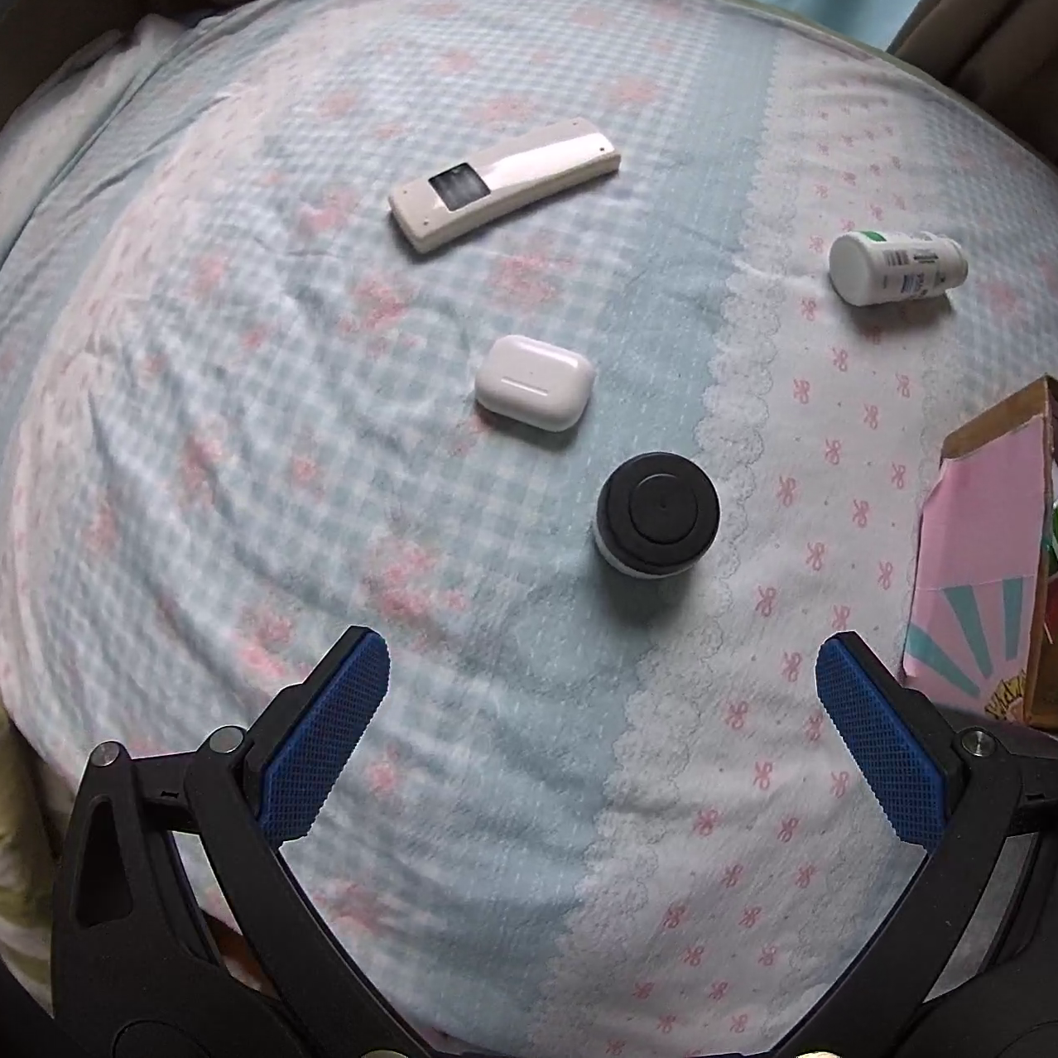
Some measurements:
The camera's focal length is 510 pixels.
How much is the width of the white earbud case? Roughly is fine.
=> ~0.06 meters
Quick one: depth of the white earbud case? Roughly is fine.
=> ~0.25 meters
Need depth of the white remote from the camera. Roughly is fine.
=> ~0.28 meters
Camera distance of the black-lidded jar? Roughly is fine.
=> ~0.21 meters
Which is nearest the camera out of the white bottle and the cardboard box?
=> the cardboard box
